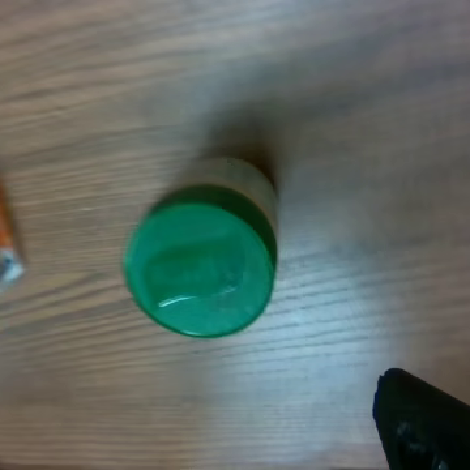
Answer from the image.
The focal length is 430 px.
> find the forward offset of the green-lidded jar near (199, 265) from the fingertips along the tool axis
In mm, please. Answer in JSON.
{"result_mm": 75}
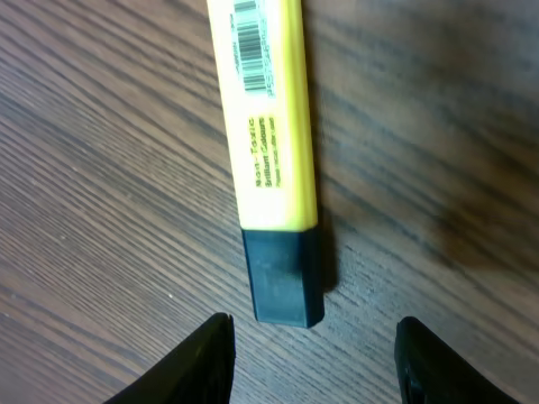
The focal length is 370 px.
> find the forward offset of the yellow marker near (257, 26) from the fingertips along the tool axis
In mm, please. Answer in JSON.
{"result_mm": 31}
